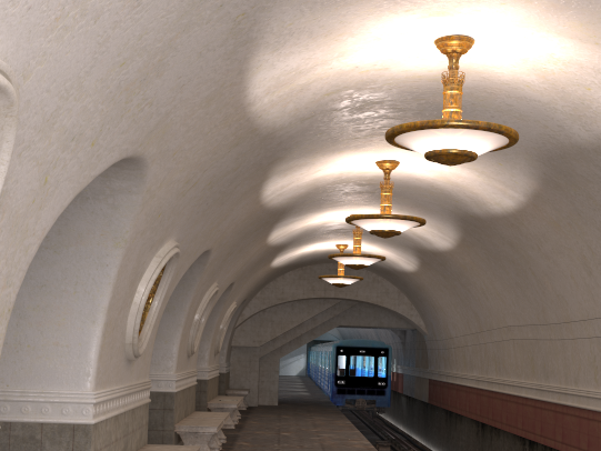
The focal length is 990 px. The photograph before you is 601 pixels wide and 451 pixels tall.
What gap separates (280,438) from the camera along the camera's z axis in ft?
58.7

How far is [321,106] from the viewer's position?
8.97 m

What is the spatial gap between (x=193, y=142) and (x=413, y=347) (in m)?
24.0

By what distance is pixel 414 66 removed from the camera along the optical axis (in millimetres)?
8249

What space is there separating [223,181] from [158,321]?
7.29 ft

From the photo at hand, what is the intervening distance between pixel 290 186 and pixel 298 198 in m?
1.34

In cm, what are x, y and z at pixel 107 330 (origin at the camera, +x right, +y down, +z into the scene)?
(-159, 86, 811)

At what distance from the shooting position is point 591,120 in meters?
8.53

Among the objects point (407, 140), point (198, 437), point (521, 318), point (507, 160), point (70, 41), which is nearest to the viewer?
point (70, 41)

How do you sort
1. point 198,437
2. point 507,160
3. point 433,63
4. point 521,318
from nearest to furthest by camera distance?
point 433,63 < point 507,160 < point 198,437 < point 521,318

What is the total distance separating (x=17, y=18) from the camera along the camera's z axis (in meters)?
3.72

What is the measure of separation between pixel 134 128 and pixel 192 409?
11.3 m

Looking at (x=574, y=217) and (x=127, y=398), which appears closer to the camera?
(x=127, y=398)

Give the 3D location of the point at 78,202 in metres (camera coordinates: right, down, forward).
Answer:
(-1.64, -0.16, 7.39)

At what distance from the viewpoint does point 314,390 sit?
40608 millimetres

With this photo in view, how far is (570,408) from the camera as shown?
13642mm

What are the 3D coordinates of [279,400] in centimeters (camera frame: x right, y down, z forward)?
(-68, 564, 3149)

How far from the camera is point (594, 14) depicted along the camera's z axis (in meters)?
6.64

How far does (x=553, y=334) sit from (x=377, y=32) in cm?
830

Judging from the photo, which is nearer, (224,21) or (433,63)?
(224,21)

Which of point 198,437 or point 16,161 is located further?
point 198,437

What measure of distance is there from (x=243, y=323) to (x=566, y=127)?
19078 millimetres

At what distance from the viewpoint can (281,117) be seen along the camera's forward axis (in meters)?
8.72
